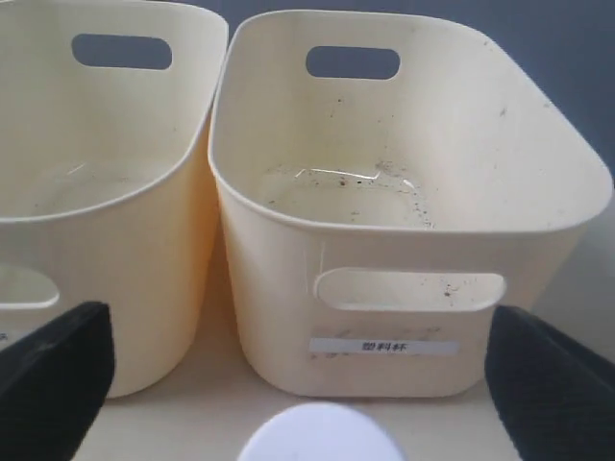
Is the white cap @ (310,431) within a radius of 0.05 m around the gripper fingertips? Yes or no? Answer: yes
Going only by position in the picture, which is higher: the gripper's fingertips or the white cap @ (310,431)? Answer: the gripper's fingertips
